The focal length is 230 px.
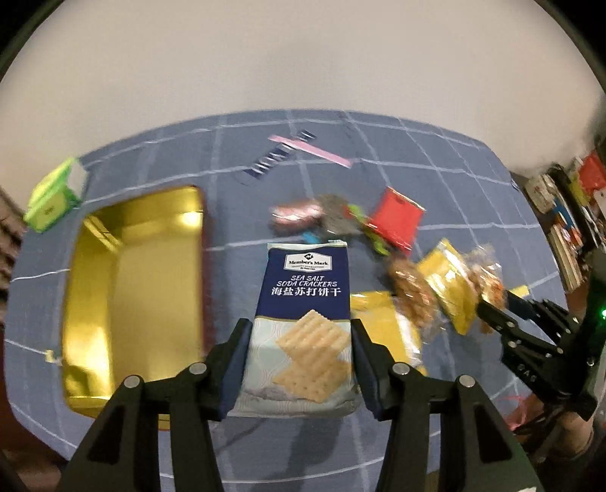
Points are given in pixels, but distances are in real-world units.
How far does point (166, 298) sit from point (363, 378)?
0.687ft

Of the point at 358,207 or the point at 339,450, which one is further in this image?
the point at 358,207

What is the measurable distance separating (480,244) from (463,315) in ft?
0.481

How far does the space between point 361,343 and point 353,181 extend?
258 mm

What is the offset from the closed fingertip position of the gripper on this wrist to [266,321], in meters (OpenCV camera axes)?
(-0.016, -0.005, -0.018)

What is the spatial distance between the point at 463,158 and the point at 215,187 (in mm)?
495

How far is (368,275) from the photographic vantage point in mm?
242

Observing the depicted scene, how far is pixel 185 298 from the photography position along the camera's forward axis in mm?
215

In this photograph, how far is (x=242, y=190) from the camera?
11.12 inches

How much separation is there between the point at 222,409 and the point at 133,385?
0.113ft

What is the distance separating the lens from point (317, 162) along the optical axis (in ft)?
1.031

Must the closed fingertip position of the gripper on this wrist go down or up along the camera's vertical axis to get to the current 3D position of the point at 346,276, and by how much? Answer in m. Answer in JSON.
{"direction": "up", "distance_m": 0.026}

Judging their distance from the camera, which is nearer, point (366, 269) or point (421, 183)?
point (366, 269)

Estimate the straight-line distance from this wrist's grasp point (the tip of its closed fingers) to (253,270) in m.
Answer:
0.118

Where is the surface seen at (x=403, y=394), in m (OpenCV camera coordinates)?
(0.034, 0.043, 0.061)

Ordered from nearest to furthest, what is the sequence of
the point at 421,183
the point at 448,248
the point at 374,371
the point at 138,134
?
the point at 374,371 < the point at 448,248 < the point at 421,183 < the point at 138,134

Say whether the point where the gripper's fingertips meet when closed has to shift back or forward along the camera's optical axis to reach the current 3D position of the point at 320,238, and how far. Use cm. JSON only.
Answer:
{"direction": "forward", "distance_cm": 10.9}

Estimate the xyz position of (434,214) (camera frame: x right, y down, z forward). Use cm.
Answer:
(19.8, -6.8, 29.2)

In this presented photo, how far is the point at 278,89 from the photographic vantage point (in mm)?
346

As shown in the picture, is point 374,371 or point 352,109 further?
point 352,109

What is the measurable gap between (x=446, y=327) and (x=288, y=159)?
0.303 metres

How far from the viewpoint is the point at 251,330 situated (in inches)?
4.34

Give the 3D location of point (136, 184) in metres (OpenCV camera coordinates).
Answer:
(-0.251, -0.118, 0.281)

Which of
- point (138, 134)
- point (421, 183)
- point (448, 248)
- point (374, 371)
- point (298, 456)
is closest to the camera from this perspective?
point (374, 371)

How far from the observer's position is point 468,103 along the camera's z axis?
1.168 ft

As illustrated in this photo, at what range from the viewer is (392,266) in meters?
0.218

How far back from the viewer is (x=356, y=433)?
0.552 ft
